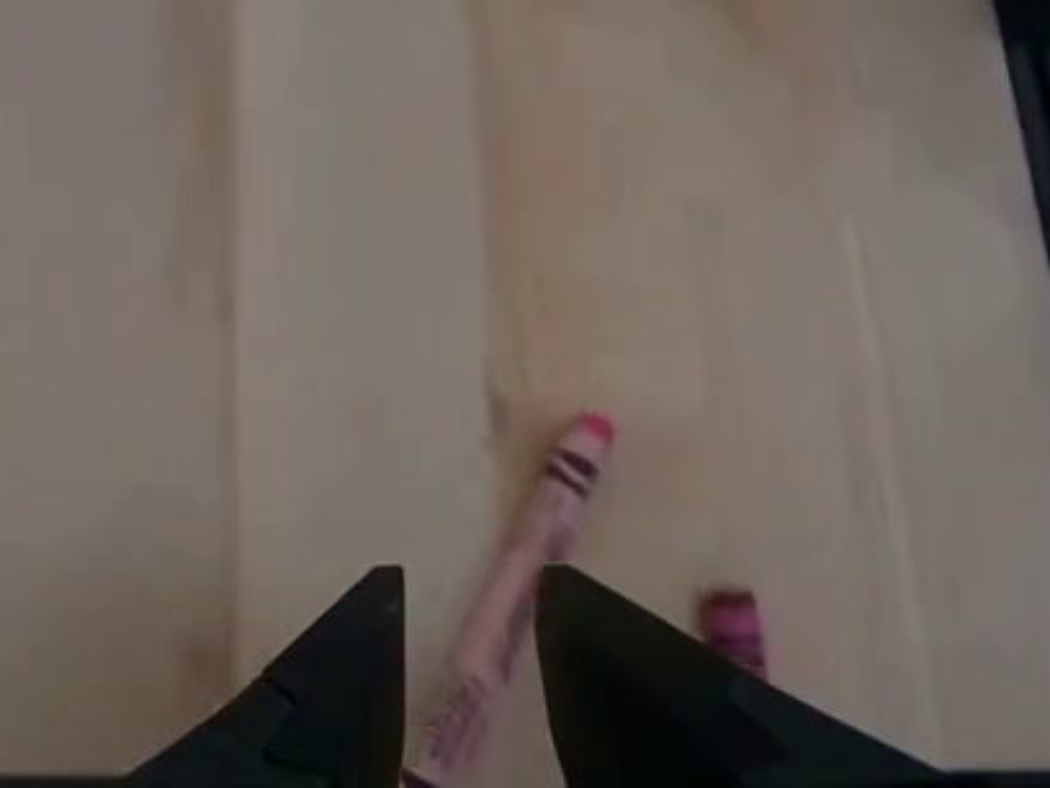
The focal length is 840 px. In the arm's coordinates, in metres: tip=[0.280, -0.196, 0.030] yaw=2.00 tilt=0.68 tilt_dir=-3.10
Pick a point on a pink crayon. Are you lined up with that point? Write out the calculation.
Pink crayon: at (510, 565)
Going straight down, the gripper lands at: (403, 621)
Error right in the image ≈ 0.020 m
Error up in the image ≈ 0.011 m
Image right, in the arm's axes = (cos(yaw), sin(yaw)) = (cos(2.00), sin(2.00)) = (-0.416, 0.909)
Image up, in the arm's axes = (-sin(yaw), cos(yaw)) = (-0.909, -0.416)
Move = error right · image right + error up · image up = 0.020 · (-0.416, 0.909) + 0.011 · (-0.909, -0.416) = (-0.018, 0.014) m
Target = tip + move = (0.280, -0.196) + (-0.018, 0.014) = (0.262, -0.182) m
Distance to move = √((-0.018)² + 0.014²) = 0.023 m
Lined up (within 0.02 m)? 0.023 ≥ 0.02, so no
